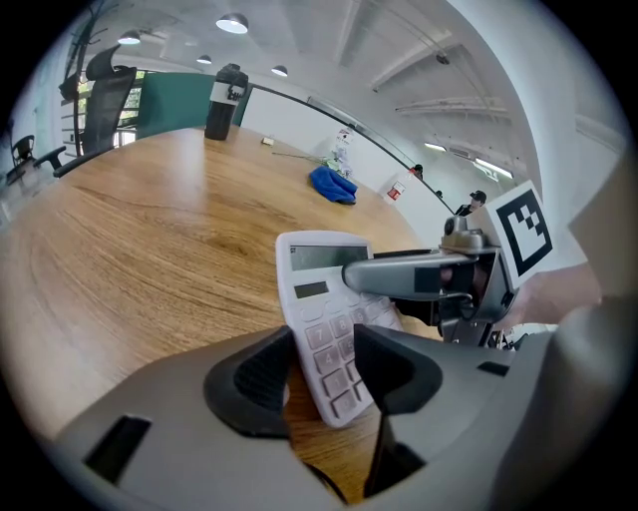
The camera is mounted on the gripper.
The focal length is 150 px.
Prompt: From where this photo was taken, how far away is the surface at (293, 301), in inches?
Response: 4.5

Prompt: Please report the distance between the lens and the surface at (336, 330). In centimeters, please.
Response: 10.8

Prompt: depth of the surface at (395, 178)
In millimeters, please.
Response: 740

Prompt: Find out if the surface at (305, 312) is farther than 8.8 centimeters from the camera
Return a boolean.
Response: true

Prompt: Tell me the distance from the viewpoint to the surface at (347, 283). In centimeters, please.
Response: 12.8

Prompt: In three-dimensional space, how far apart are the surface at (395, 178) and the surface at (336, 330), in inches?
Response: 35.5

